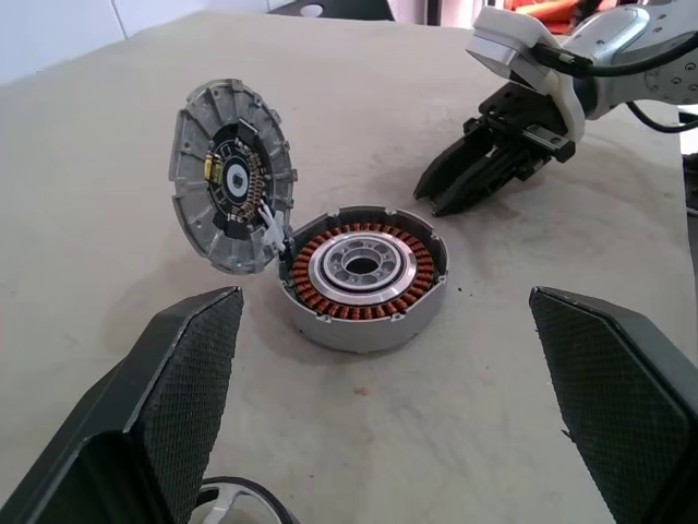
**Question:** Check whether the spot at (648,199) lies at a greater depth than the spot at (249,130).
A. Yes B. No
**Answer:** A.

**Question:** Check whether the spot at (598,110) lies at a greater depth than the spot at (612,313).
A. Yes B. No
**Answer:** A.

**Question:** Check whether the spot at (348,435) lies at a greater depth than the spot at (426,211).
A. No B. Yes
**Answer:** A.

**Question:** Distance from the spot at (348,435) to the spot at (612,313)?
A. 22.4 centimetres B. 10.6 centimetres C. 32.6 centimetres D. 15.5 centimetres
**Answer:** B.

